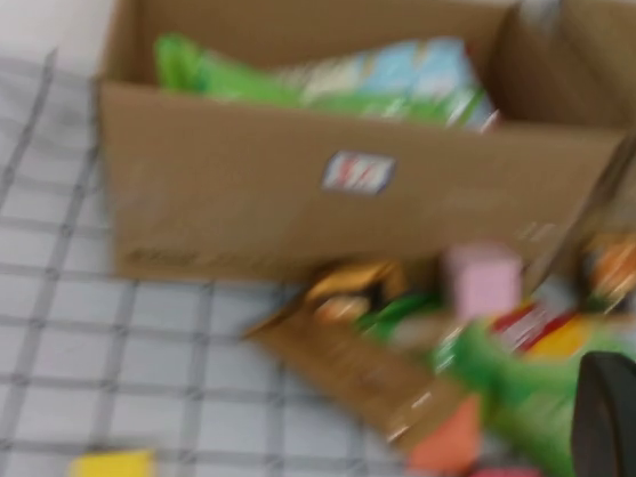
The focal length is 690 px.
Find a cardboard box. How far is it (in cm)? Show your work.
Pixel: (222, 188)
Opposite edges: (100, 103), (596, 180)
Apparent size = √((596 - 100)² + (180 - 103)²) = 502 px
Physical size ≈ 30.2 cm
Distance from the camera = focal length · physical size / apparent size = 690 · 30.2 / 502 = 41.5 cm
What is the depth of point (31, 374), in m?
0.398
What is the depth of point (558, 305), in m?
0.531
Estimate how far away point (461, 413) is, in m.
0.403
